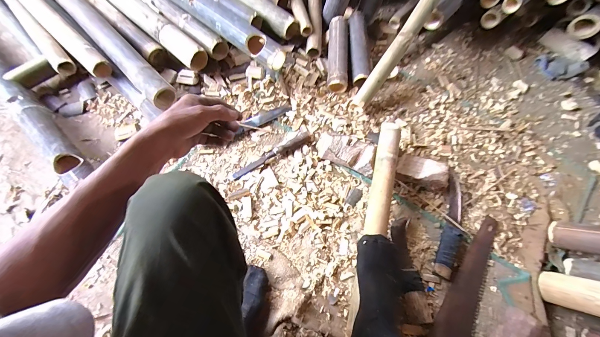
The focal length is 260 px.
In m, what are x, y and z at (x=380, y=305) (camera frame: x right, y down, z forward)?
(0.147, 0.250, 0.471)

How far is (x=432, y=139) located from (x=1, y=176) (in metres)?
1.13

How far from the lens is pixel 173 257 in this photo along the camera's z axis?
26.5cm

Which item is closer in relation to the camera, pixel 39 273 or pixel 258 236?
pixel 39 273

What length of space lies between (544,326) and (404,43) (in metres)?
0.74

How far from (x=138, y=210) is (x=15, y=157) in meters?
0.69

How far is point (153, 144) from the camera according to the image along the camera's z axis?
34.6 cm

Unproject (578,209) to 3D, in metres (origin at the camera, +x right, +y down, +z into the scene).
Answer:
(0.750, 0.110, 0.695)

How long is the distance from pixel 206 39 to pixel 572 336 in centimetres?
117.0

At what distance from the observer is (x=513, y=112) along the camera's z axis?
2.602 feet

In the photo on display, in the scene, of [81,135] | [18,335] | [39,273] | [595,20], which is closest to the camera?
[18,335]

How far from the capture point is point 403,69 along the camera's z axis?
2.755 feet

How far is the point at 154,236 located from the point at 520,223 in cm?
83.5

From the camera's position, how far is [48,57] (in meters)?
0.67

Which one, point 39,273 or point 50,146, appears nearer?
point 39,273

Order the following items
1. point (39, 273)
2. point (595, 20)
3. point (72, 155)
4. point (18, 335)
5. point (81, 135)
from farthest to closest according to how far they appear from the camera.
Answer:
1. point (595, 20)
2. point (81, 135)
3. point (72, 155)
4. point (39, 273)
5. point (18, 335)

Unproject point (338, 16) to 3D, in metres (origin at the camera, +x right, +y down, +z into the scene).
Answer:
(0.123, -0.486, 0.823)

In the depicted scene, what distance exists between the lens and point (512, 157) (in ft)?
2.42

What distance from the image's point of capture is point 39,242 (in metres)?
0.27

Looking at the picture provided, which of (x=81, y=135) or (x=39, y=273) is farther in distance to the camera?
(x=81, y=135)

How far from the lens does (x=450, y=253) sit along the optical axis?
61.7 centimetres

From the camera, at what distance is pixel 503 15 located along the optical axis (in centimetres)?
75.3

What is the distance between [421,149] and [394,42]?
31.2 cm
